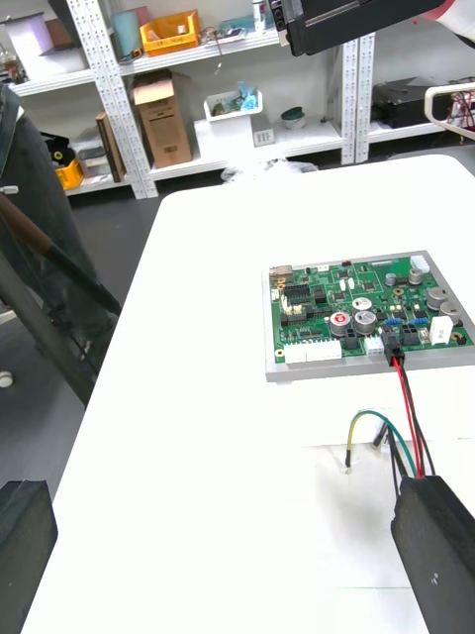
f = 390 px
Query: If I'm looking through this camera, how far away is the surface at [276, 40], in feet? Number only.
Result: 7
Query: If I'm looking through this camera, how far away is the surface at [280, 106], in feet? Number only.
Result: 8
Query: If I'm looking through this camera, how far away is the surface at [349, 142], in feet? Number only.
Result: 8
